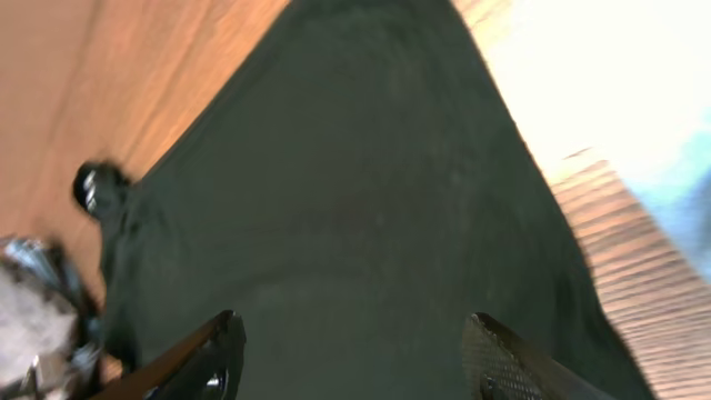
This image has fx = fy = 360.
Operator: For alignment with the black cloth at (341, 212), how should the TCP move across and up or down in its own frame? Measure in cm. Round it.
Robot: 1 to the left; 5 down
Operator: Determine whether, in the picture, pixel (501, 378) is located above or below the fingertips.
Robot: below
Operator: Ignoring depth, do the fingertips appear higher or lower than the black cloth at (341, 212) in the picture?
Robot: lower
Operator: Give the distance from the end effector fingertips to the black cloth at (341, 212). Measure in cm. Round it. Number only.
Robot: 17
